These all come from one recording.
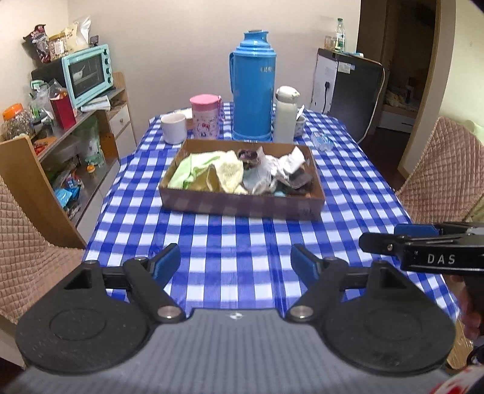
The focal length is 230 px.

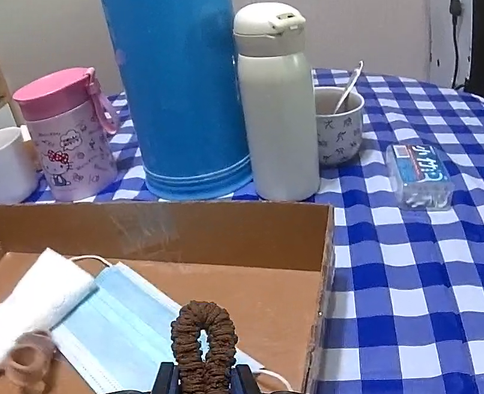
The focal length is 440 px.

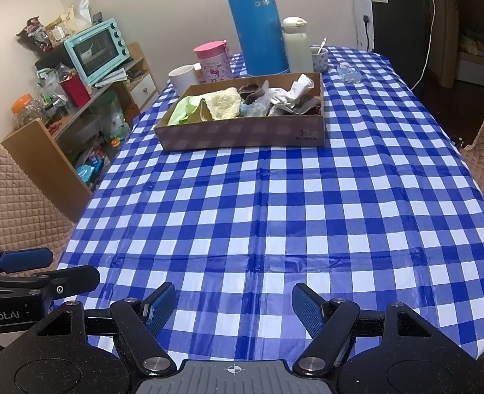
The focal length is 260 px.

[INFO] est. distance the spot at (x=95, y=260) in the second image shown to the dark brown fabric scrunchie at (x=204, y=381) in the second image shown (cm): 30.8
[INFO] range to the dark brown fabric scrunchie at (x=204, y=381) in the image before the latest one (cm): 11.4
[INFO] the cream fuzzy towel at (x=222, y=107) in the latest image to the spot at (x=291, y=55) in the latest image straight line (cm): 28.4
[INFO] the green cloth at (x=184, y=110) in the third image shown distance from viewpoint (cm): 55.1
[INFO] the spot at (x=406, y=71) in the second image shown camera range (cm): 110.3
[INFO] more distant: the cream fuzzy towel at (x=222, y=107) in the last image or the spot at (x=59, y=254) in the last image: spot at (x=59, y=254) in the last image
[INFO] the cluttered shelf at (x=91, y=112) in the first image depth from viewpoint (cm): 90.1
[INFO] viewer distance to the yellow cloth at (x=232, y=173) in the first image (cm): 49.1
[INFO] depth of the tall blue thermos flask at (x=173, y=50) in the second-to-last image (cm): 39.2
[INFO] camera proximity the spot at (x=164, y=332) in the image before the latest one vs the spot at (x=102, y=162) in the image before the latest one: spot at (x=164, y=332) in the image before the latest one
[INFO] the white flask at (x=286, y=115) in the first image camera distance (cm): 63.1
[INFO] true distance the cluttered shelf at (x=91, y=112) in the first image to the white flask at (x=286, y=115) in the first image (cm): 92.0
